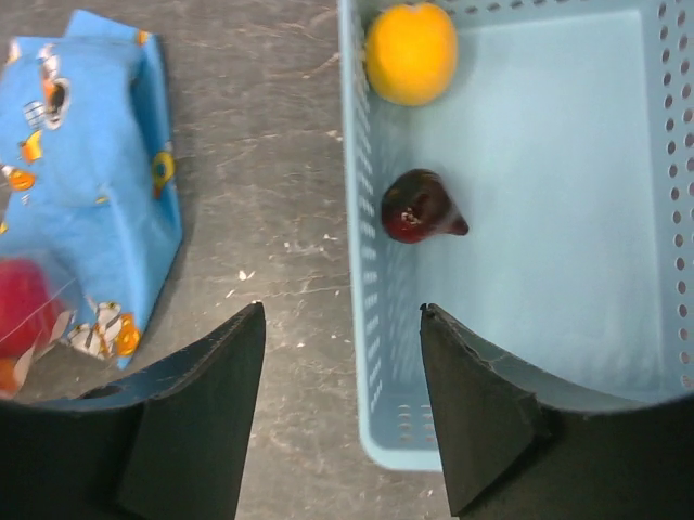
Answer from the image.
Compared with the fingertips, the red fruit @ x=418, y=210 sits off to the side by 5 cm to the right.
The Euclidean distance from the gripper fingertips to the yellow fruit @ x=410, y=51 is 19 cm.
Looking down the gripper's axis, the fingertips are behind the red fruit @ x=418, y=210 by 11 cm.
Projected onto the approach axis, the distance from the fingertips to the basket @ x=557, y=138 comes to 17 cm.
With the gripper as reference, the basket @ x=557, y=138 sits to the right.
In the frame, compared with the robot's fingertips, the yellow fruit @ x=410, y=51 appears higher.
